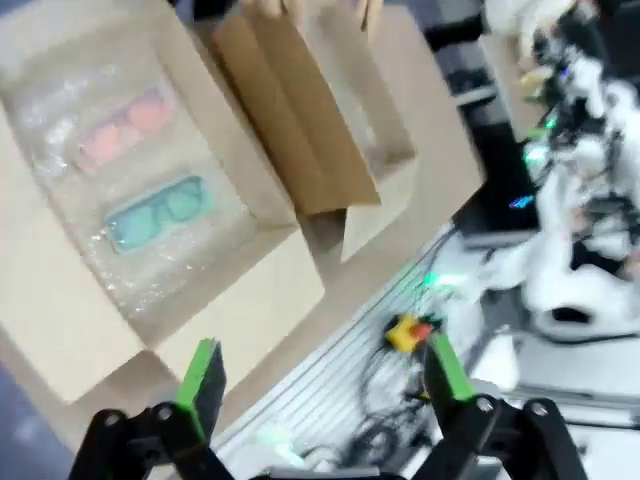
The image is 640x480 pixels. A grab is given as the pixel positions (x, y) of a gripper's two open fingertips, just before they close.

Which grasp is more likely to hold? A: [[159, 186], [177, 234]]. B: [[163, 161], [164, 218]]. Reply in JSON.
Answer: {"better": "A", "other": "finger_hits_object"}

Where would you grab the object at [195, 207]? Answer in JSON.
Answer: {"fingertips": [[157, 184], [179, 237]]}

